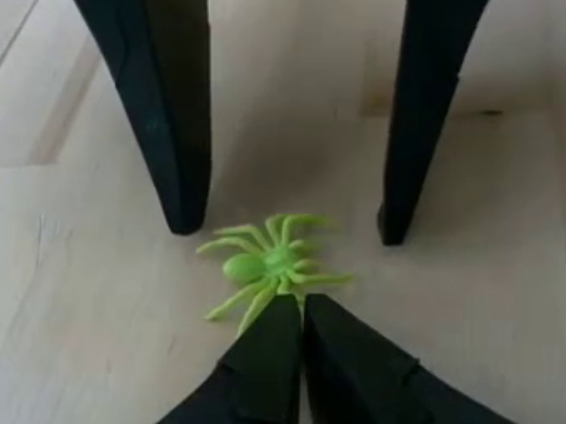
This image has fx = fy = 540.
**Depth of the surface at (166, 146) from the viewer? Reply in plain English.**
From where the picture was taken, the surface at (166, 146) is about 0.118 meters away.

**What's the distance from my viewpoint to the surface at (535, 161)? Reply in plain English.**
In this image, the depth of the surface at (535, 161) is roughly 0.120 meters.

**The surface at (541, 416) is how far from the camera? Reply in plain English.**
The surface at (541, 416) has a depth from the camera of 0.093 meters.

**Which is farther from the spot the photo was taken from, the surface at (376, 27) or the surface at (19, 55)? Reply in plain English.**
In this photo, of the surface at (376, 27) and the surface at (19, 55), the more distant one is the surface at (19, 55).

